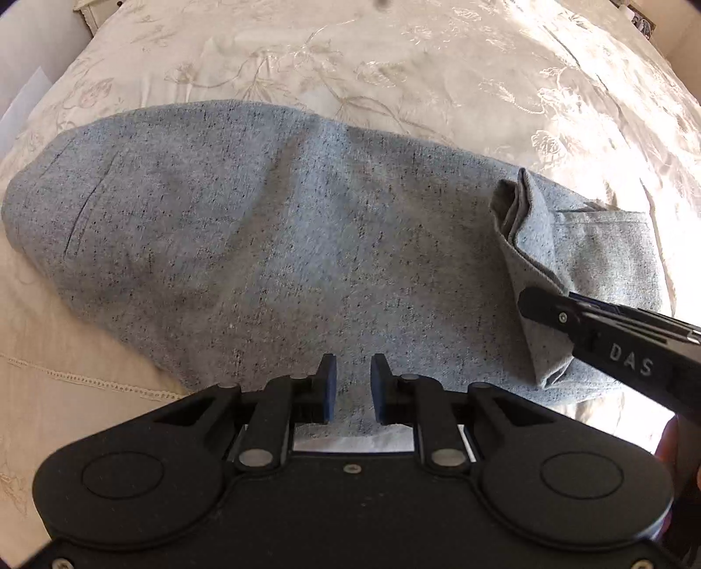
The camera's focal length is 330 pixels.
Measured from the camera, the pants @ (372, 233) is 0.23 m away.
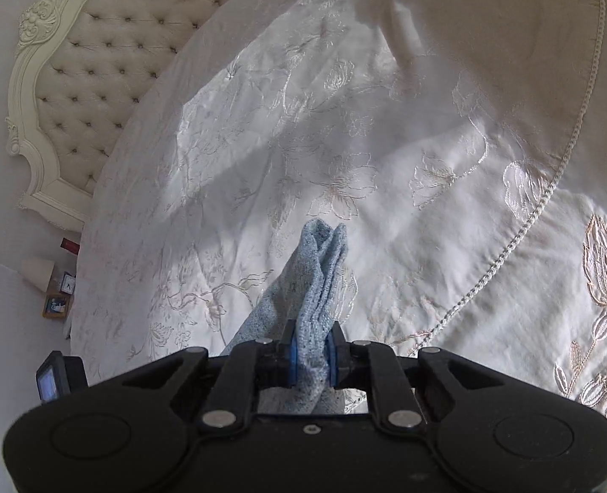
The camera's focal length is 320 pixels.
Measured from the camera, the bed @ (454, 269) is 0.20 m away.
